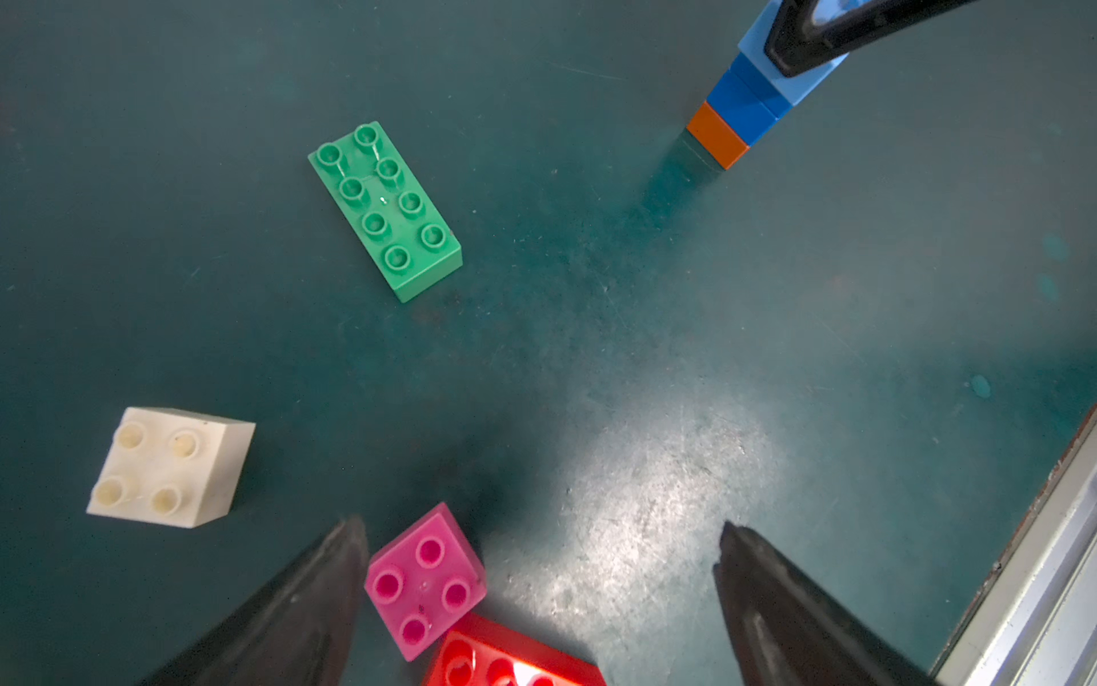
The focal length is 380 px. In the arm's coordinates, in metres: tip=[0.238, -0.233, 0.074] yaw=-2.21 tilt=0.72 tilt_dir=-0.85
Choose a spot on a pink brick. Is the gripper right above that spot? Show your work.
Pink brick: at (424, 579)
Spot straight below the gripper: (517, 504)
Error right in the image ≈ -0.033 m
Error up in the image ≈ -0.019 m
Image right, in the arm's axes = (cos(yaw), sin(yaw)) = (cos(-2.21), sin(-2.21)) = (-0.597, -0.803)
Image up, in the arm's axes = (-sin(yaw), cos(yaw)) = (0.803, -0.597)
Move = error right × image right + error up × image up = -0.033 × (-0.597, -0.803) + (-0.019) × (0.803, -0.597) = (0.004, 0.038) m
New position = tip + move = (0.238, -0.233) + (0.004, 0.038) = (0.242, -0.195) m
Distance to move = √(0.004² + 0.038²) = 0.038 m
Lined up (within 0.02 m)? 0.038 ≥ 0.02, so no
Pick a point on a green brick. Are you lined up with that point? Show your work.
Green brick: at (394, 218)
Spot straight below the gripper: (517, 504)
Error right in the image ≈ -0.053 m
Error up in the image ≈ 0.104 m
Image right, in the arm's axes = (cos(yaw), sin(yaw)) = (cos(-2.21), sin(-2.21)) = (-0.597, -0.803)
Image up, in the arm's axes = (-sin(yaw), cos(yaw)) = (0.803, -0.597)
Move = error right × image right + error up × image up = -0.053 × (-0.597, -0.803) + 0.104 × (0.803, -0.597) = (0.115, -0.020) m
New position = tip + move = (0.238, -0.233) + (0.115, -0.020) = (0.353, -0.253) m
Distance to move = √(0.115² + (-0.020)²) = 0.117 m
Lined up (within 0.02 m)? 0.117 ≥ 0.02, so no
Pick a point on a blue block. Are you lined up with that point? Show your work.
Blue block: at (733, 101)
Spot straight below the gripper: (517, 504)
Error right in the image ≈ 0.095 m
Error up in the image ≈ 0.166 m
Image right, in the arm's axes = (cos(yaw), sin(yaw)) = (cos(-2.21), sin(-2.21)) = (-0.597, -0.803)
Image up, in the arm's axes = (-sin(yaw), cos(yaw)) = (0.803, -0.597)
Move = error right × image right + error up × image up = 0.095 × (-0.597, -0.803) + 0.166 × (0.803, -0.597) = (0.077, -0.175) m
New position = tip + move = (0.238, -0.233) + (0.077, -0.175) = (0.315, -0.408) m
Distance to move = √(0.077² + (-0.175)²) = 0.191 m
Lined up (within 0.02 m)? 0.191 ≥ 0.02, so no
